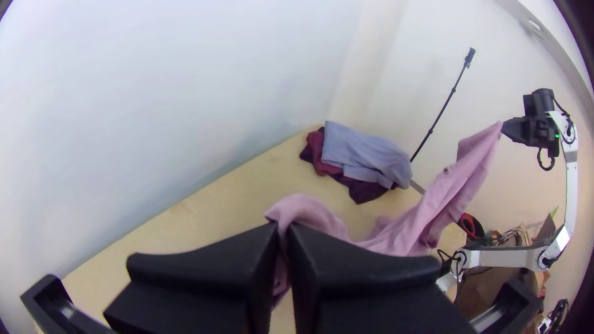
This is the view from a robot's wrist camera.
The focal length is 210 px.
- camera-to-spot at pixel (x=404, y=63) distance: 1.404 metres
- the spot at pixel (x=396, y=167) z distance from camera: 0.594 metres
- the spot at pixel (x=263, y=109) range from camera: 0.629 metres
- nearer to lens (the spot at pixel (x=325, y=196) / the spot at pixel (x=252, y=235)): the spot at pixel (x=252, y=235)
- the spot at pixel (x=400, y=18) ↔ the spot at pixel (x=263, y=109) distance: 1.535 metres
